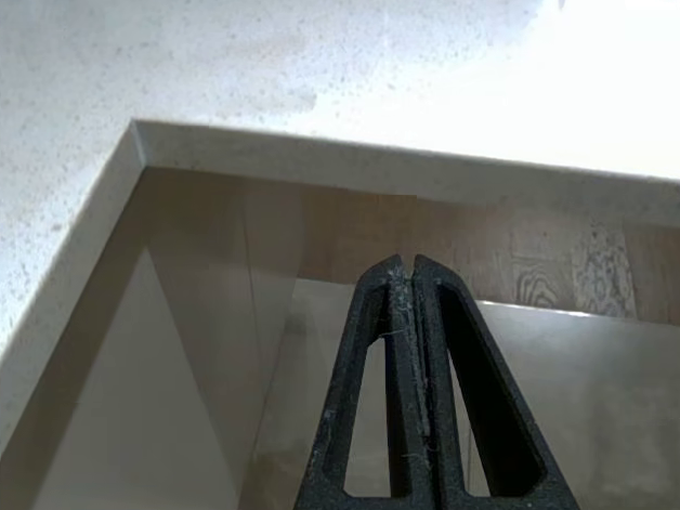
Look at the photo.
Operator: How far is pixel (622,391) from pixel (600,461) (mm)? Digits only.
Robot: 170
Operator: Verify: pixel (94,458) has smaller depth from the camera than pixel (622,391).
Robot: yes
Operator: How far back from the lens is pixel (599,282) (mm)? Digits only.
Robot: 1536
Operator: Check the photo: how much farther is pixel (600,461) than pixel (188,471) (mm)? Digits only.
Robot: 503
